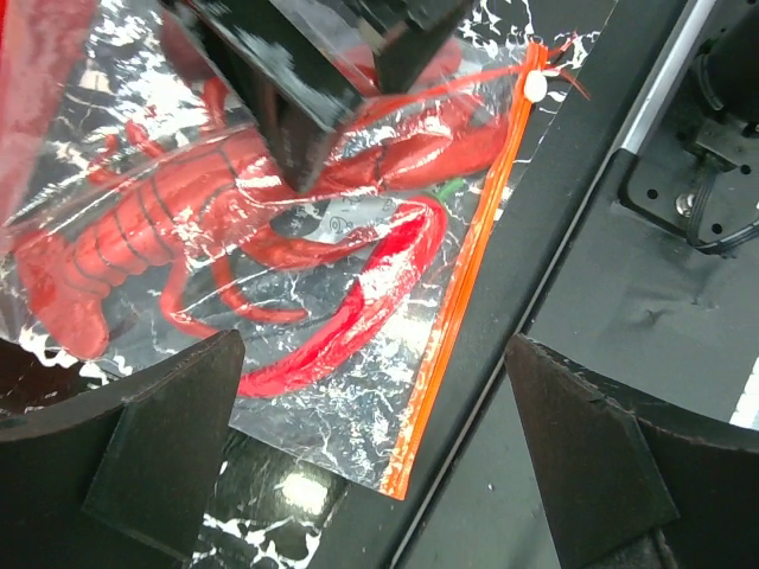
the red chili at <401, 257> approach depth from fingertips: 0.10 m
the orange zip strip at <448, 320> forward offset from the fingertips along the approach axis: 0.07 m
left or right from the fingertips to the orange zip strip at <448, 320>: right
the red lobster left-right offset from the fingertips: left 0.10 m
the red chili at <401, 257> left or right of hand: right
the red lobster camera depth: 0.26 m
